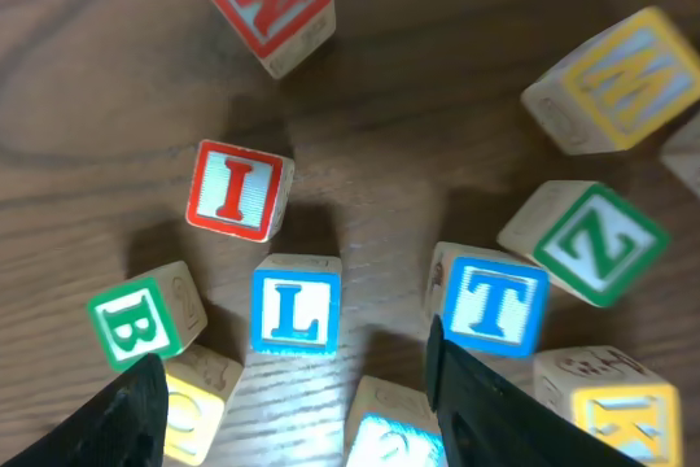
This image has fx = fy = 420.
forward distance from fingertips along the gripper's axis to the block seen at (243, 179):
6.4 centimeters.
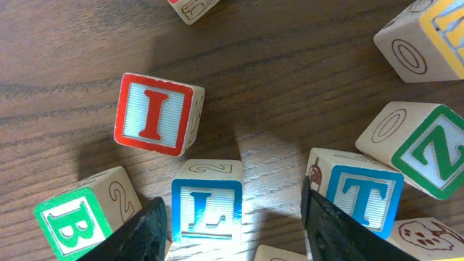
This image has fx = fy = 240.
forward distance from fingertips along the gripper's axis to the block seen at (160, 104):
1.8 centimeters.
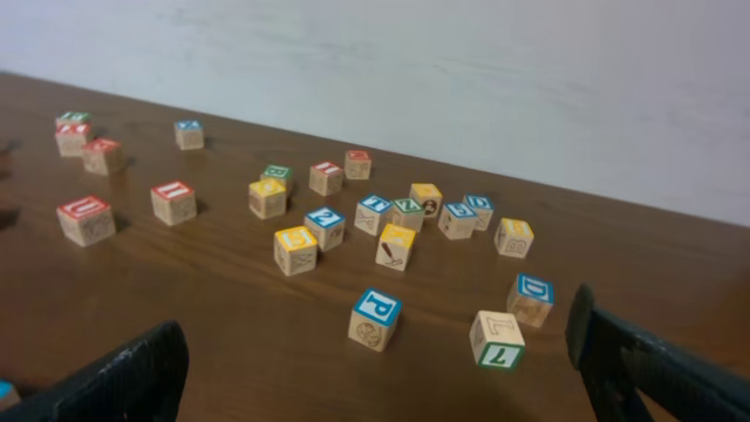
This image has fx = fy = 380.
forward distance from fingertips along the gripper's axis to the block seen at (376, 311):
15.8 centimeters.
